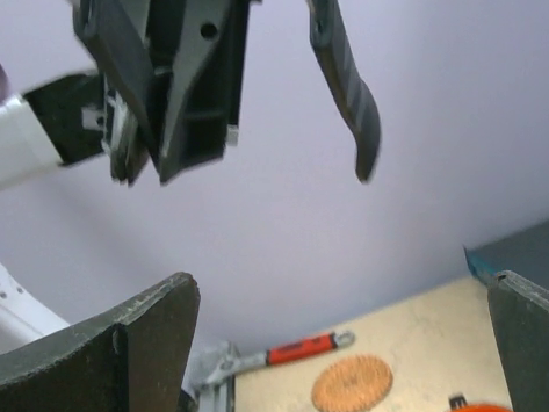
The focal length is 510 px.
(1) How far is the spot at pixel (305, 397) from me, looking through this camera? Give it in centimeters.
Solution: It's 65.0cm away.
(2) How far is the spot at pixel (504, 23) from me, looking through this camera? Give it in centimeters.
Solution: It's 71.0cm away.
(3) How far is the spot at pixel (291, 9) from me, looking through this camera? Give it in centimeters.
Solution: It's 69.5cm away.
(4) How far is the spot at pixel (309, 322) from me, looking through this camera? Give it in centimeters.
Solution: It's 83.1cm away.
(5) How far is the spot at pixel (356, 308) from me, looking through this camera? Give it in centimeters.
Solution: It's 82.8cm away.
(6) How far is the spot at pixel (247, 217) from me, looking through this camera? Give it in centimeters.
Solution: It's 77.5cm away.
